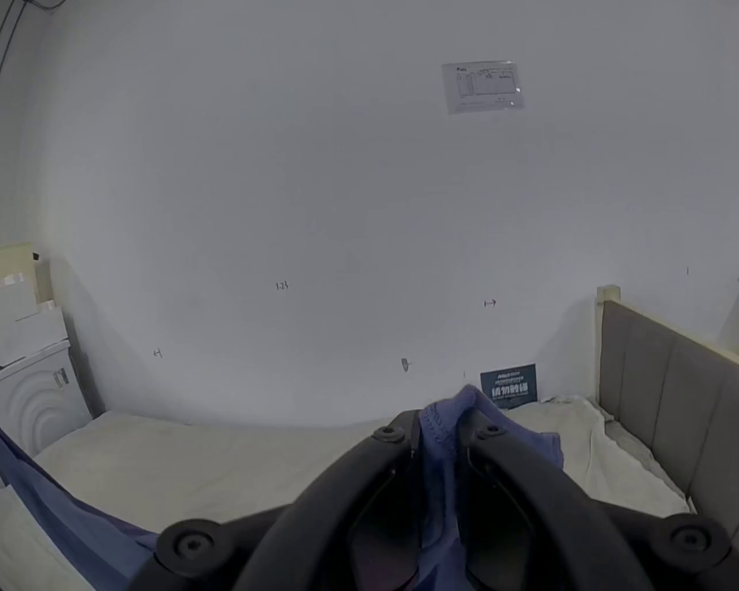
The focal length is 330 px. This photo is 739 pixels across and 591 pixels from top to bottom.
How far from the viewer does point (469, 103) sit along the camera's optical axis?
31.14 inches

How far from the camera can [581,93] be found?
2.323ft

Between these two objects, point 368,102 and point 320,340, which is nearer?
point 368,102

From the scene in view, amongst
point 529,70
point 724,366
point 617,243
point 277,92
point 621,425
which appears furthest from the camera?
point 277,92

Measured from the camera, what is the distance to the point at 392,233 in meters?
0.909

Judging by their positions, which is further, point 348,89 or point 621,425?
point 348,89

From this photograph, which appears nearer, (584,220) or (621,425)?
(621,425)

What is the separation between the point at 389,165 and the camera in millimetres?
871

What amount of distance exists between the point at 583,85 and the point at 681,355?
0.823m

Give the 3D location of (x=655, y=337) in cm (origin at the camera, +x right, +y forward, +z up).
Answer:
(57.8, 49.4, -10.2)

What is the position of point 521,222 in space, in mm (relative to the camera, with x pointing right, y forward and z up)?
(423, 835, 204)

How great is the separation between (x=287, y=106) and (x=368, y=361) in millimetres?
815

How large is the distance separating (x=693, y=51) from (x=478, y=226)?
1.139 metres

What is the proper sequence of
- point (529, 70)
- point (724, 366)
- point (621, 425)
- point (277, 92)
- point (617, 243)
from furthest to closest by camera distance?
1. point (277, 92)
2. point (617, 243)
3. point (529, 70)
4. point (621, 425)
5. point (724, 366)

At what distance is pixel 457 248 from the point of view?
88.5 centimetres

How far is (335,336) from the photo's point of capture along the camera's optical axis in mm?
1003

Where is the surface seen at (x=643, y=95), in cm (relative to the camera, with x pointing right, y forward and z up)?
(84.4, 65.4, 64.6)

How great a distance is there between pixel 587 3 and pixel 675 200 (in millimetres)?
754

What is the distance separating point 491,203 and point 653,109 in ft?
2.227

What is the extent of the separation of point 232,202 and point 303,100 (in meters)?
0.380

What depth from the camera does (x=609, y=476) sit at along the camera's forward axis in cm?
48.8

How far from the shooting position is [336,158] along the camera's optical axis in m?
0.894

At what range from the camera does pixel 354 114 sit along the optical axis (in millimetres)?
857
